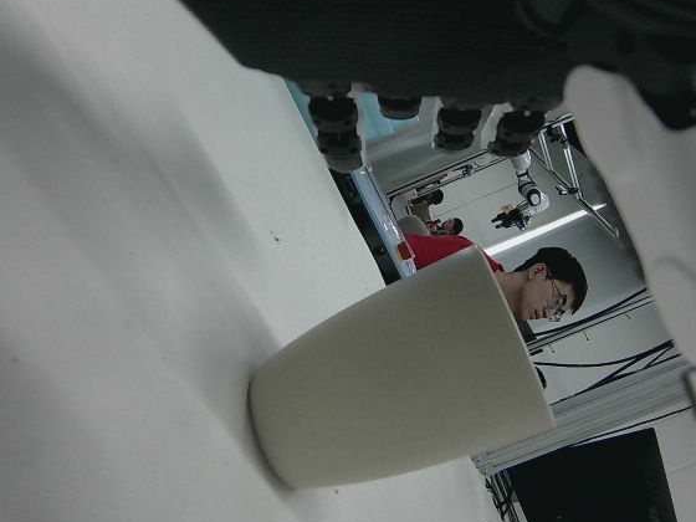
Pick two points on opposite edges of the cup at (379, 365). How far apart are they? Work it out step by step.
Physical size ≈ 6.5 cm
Edge pixels: (354, 304), (422, 467)
Size in the image = √((422 - 354)² + (467 - 304)²) = 177 px
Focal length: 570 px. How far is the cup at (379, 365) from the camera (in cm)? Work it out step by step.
Depth = focal length × physical size / size in the image = 570 × 6.5 / 177 = 20.9 cm
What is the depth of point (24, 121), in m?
0.160
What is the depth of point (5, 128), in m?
0.151
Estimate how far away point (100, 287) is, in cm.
16.3
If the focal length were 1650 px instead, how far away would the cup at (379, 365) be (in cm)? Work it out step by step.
Depth = focal length × physical size / size in the image = 1650 × 6.5 / 177 = 60.6 cm
